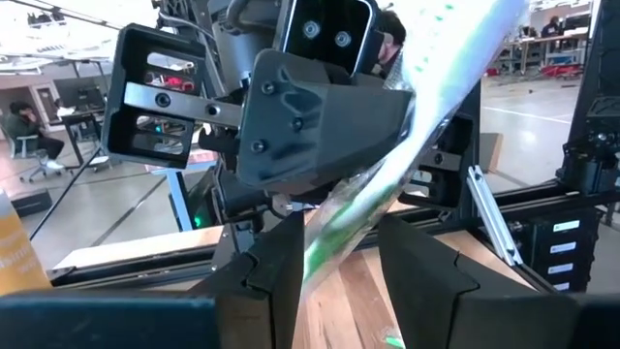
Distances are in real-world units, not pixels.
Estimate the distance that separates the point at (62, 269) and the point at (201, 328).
approximately 0.698 metres
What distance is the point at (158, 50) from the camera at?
approximately 0.136 metres
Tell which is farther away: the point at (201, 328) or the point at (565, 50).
the point at (565, 50)
